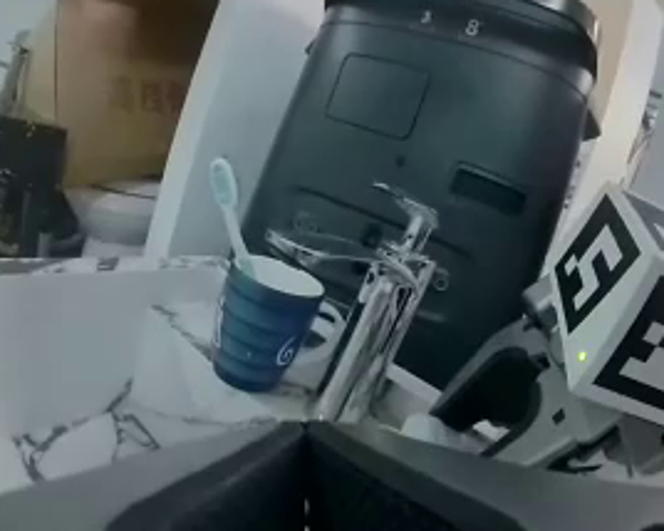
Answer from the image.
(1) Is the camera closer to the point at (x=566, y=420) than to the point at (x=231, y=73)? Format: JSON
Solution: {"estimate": true}
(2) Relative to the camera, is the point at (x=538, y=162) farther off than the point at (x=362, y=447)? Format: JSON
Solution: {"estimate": true}
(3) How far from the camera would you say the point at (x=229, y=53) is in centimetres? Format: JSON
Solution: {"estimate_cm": 70.4}
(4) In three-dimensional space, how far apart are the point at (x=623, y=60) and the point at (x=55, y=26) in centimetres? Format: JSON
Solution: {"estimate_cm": 194.8}
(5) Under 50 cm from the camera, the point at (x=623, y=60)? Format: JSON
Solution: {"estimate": false}
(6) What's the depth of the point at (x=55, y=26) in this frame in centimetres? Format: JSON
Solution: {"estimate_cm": 62.1}
